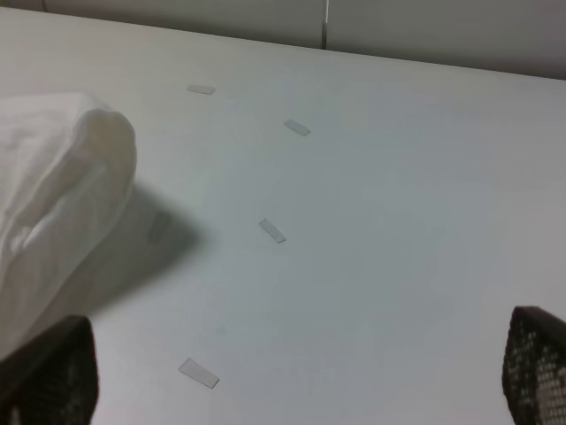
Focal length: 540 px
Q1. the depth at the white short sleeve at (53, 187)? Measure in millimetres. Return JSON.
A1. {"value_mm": 394}

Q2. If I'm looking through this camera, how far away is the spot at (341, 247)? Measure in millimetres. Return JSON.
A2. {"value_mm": 481}

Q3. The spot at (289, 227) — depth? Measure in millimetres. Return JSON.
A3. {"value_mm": 495}

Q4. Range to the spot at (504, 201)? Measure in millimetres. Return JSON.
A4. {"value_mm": 523}

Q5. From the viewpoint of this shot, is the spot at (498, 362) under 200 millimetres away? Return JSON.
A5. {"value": false}

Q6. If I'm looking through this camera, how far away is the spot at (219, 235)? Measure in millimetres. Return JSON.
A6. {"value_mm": 486}

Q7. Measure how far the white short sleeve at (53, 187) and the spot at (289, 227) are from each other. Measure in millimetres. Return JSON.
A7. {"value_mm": 202}

